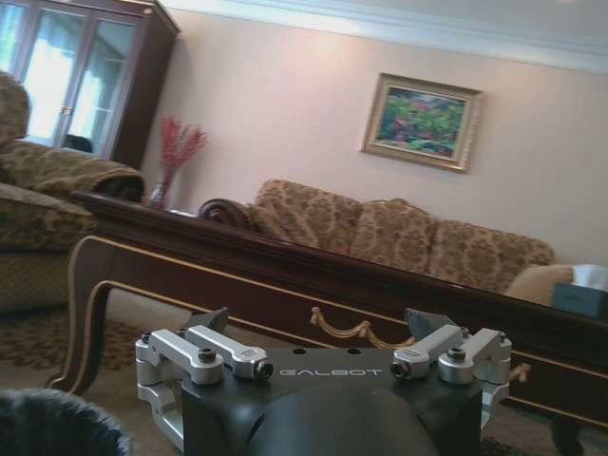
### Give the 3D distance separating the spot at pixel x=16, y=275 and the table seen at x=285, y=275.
about 3.4 ft

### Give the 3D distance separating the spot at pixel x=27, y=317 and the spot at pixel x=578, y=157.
about 11.4 ft

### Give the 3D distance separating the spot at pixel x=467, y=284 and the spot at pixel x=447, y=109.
about 4.5 ft

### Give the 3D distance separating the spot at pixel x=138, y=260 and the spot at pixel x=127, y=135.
about 7.9 ft

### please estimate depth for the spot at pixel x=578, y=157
about 8.9 ft

